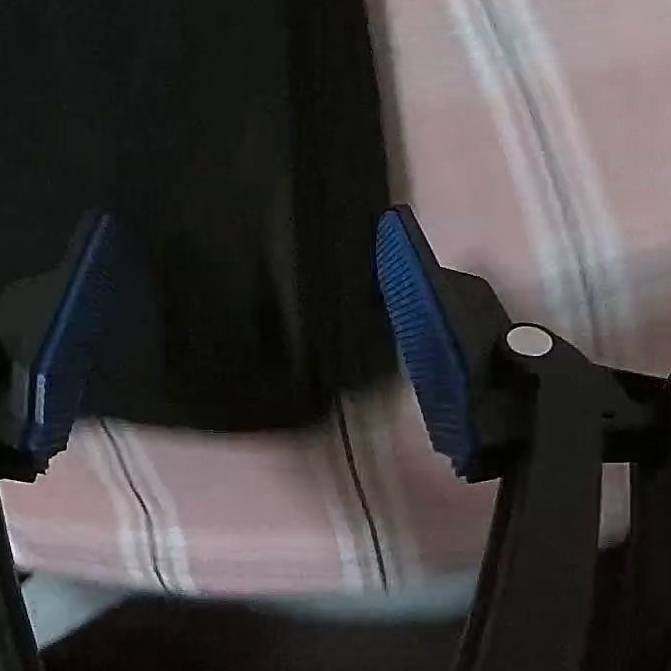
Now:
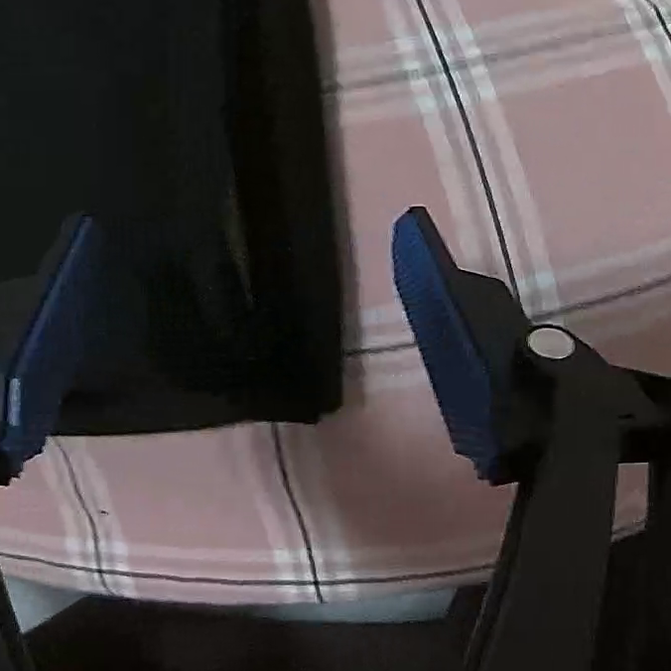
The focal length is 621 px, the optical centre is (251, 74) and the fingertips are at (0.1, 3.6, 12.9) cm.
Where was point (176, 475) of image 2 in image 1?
[235, 464]
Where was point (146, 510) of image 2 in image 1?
[204, 501]
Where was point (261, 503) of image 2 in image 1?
[326, 490]
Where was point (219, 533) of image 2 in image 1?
[281, 523]
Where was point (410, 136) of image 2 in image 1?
[474, 120]
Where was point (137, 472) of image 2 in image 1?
[194, 463]
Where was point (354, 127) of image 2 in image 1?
[416, 115]
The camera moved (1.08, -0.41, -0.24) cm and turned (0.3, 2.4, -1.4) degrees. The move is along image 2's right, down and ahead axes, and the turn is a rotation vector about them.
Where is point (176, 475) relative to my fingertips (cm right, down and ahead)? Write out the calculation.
In image 1: (235, 464)
Lens distortion: too large to triangulate
Depth by eye ~ 17.3 cm
Right of the camera ~ -2.5 cm
Down from the camera ~ 13.3 cm
From the fingertips = (right, down, depth) - fingertips = (-2.5, 13.3, 17.3) - (0.1, 3.6, 12.9) = (-2.6, 9.7, 4.4) cm
Between the fingers? no
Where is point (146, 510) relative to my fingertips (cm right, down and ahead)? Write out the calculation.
In image 1: (204, 501)
Lens distortion: too large to triangulate
Depth by eye ~ 16.9 cm
Right of the camera ~ -3.6 cm
Down from the camera ~ 14.7 cm
From the fingertips = (right, down, depth) - fingertips = (-3.6, 14.7, 16.9) - (0.1, 3.6, 12.9) = (-3.7, 11.1, 4.0) cm
Between the fingers? no
